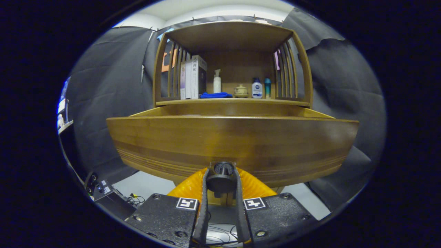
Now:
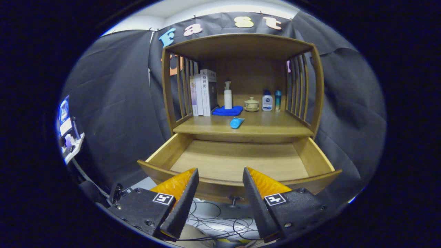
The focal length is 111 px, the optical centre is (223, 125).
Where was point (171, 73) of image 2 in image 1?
[163, 69]
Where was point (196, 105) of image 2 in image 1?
[184, 88]
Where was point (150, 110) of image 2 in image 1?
[138, 106]
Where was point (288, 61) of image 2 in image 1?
[275, 52]
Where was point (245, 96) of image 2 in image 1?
[235, 84]
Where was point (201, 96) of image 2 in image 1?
[190, 79]
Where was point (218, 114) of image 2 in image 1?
[206, 97]
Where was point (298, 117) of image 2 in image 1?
[290, 98]
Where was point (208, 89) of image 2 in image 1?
[197, 73]
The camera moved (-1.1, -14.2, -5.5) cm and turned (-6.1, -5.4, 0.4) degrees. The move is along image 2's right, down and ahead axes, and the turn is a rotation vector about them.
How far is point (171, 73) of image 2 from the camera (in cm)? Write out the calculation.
Match in image 1: (163, 69)
Lens distortion: too large to triangulate
Depth: about 90.3 cm
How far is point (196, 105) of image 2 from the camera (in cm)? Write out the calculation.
Match in image 1: (184, 88)
Lens distortion: too large to triangulate
Depth: about 54.3 cm
